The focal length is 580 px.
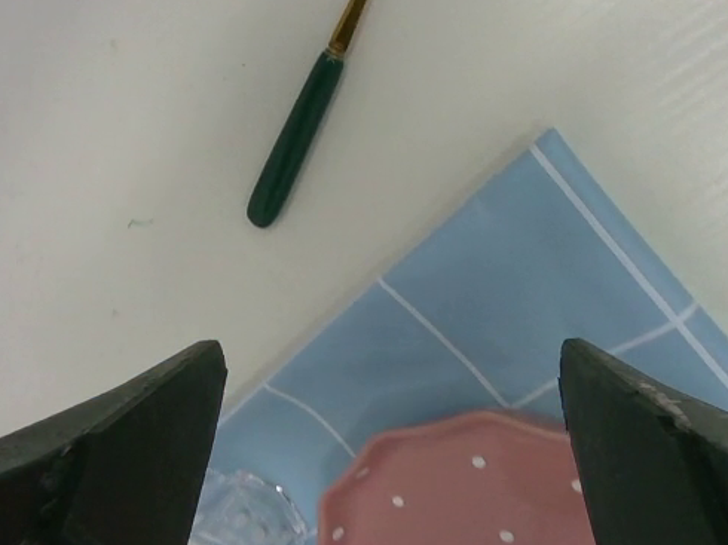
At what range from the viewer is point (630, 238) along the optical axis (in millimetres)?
199

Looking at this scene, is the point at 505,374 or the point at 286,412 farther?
the point at 286,412

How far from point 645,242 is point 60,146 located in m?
0.281

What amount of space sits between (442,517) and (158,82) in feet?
0.785

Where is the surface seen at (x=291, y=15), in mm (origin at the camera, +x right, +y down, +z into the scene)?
(-29, -103, 235)

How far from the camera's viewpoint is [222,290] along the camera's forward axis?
291 mm

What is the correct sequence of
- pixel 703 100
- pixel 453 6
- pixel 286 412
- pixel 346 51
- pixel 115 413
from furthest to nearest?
pixel 286 412
pixel 346 51
pixel 453 6
pixel 703 100
pixel 115 413

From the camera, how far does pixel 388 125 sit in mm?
233

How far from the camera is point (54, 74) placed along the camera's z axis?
0.291 m

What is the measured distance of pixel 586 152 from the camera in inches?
8.12

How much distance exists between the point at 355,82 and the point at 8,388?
0.312m

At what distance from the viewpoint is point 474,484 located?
255 mm

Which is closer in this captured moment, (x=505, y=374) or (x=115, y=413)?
(x=115, y=413)

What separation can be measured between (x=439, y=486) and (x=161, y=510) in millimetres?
176

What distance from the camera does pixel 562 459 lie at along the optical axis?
234mm

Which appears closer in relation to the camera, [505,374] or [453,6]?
[453,6]

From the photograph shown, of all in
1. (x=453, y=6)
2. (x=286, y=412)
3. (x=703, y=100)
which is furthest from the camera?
(x=286, y=412)

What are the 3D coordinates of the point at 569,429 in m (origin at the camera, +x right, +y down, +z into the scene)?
(0.050, 0.039, 0.139)

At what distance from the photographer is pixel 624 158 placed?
201 mm

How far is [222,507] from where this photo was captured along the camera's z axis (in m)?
0.327

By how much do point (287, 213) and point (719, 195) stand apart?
6.79 inches

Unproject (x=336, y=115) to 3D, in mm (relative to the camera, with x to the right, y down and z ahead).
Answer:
(-11, -65, 240)

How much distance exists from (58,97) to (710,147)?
29.2 cm
